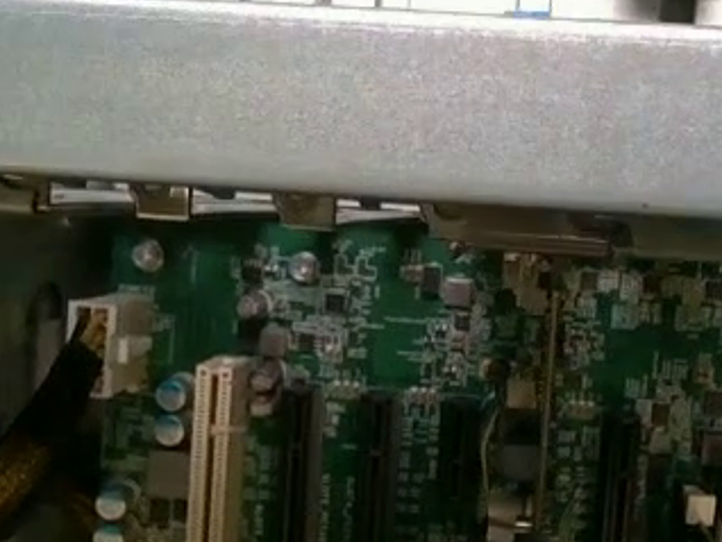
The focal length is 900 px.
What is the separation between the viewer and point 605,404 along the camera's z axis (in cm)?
22.5

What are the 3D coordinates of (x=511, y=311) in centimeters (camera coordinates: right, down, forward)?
(3.9, 1.0, 22.8)

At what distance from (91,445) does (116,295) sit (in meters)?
0.043

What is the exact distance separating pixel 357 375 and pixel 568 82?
0.168 metres

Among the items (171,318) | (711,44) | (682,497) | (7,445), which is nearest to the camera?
(711,44)

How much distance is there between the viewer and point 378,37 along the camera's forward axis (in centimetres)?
7.8

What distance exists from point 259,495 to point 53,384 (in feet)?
0.237

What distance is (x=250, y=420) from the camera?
240 millimetres

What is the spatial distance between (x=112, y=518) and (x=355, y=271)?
90 mm

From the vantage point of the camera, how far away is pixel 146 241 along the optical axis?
0.243 meters

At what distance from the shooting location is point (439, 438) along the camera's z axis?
0.749ft

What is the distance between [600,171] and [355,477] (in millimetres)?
175

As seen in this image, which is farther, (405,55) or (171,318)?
(171,318)

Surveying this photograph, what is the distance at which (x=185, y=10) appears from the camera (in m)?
0.081

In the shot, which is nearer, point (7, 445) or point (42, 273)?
point (7, 445)

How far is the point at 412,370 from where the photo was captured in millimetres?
234

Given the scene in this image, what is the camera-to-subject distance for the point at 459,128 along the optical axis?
77 millimetres

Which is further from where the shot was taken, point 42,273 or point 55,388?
point 42,273

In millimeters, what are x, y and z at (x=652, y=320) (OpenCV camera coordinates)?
(74, 13, 222)

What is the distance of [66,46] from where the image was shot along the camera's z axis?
83 millimetres

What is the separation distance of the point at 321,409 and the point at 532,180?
168 millimetres

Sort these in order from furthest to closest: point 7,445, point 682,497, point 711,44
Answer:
1. point 682,497
2. point 7,445
3. point 711,44

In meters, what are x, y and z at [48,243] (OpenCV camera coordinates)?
(-0.076, -0.007, 0.230)
